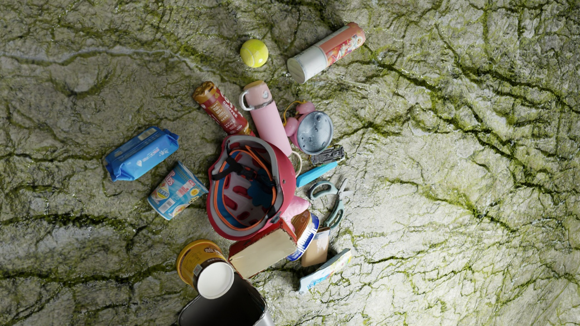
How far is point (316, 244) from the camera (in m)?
1.209
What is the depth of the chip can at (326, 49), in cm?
107.2
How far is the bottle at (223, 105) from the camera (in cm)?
97.2
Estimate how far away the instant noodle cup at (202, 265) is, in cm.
100.6
